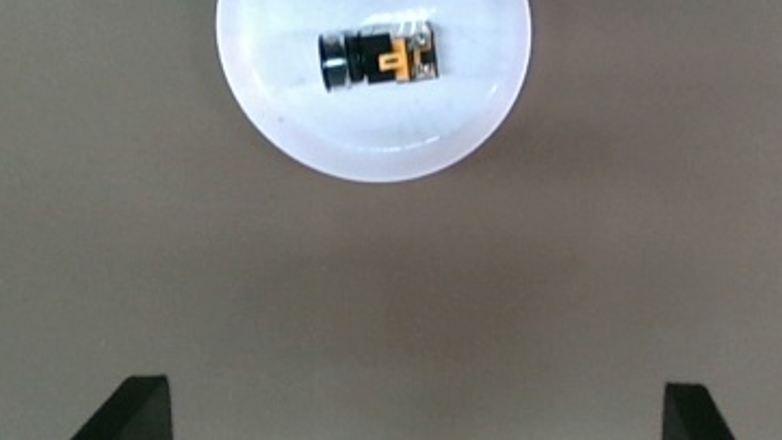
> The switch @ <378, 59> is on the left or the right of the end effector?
Left
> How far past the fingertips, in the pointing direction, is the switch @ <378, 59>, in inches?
12.7 in
